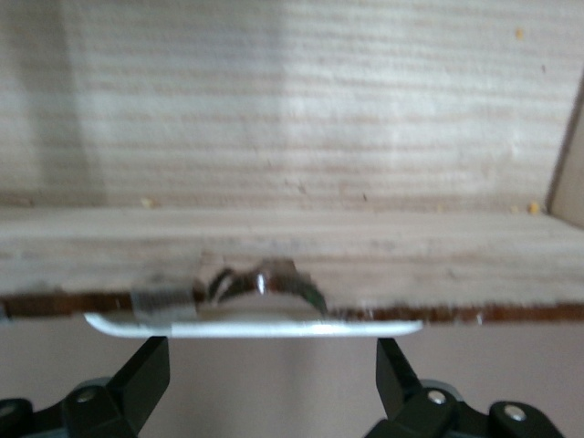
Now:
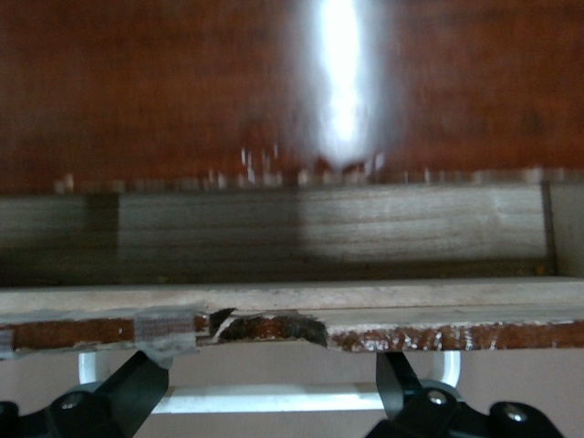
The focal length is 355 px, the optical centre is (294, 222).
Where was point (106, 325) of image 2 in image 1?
moved
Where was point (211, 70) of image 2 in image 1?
out of view
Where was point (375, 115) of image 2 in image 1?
out of view
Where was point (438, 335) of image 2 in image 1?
moved
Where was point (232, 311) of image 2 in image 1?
moved
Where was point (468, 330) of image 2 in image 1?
moved
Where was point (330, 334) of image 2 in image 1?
moved
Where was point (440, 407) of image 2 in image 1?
on the gripper
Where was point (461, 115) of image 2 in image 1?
out of view
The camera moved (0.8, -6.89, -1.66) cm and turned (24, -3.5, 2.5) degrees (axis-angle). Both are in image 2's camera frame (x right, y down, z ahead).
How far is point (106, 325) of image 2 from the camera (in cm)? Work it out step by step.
Same point in image 1: it moved, so can't triangulate
Depth by eye ≈ 10.2 cm
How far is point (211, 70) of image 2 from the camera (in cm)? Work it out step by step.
Same point in image 1: out of view, so can't triangulate
Depth by eye ≈ 10.8 cm
